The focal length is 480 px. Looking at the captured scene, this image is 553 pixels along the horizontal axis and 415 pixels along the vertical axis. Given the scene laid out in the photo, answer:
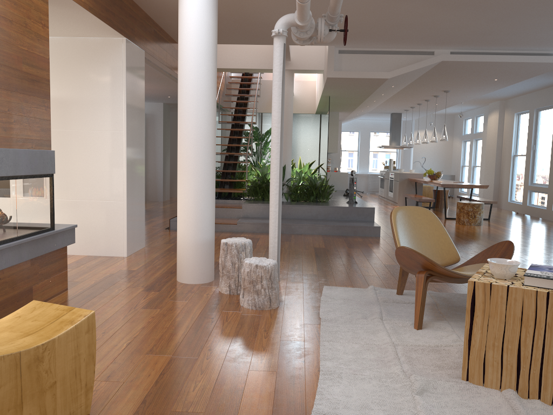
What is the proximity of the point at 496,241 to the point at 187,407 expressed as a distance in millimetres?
5939

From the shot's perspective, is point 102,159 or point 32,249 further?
point 102,159

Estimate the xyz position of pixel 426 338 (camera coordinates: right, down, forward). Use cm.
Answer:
(93, 81, 295)

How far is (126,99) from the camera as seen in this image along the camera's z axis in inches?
195

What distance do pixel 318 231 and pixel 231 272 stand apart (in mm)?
3345

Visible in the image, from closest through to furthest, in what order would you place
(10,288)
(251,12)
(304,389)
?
(304,389) → (10,288) → (251,12)

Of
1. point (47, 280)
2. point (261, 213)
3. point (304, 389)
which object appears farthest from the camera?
point (261, 213)

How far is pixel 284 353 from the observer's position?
8.78 ft

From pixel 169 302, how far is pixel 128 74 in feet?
8.71

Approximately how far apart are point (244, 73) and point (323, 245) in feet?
21.9

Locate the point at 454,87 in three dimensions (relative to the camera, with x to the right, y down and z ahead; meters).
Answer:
(3.39, -2.27, 9.10)

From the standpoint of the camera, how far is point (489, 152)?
41.5 feet

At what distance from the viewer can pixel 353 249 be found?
19.4ft

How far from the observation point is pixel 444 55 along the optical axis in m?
6.75

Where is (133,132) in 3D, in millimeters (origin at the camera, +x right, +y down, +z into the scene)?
(-1552, -819, 5204)

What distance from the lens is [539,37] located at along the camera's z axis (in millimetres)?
6061

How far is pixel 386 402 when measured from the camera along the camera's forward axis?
2144 mm

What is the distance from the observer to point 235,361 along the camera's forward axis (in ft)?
8.35

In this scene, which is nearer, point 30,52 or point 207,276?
point 30,52

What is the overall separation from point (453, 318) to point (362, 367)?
1.15 metres

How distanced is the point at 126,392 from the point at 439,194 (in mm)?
10669

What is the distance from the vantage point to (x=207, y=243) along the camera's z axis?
4.10m

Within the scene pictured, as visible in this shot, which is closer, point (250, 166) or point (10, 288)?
point (10, 288)
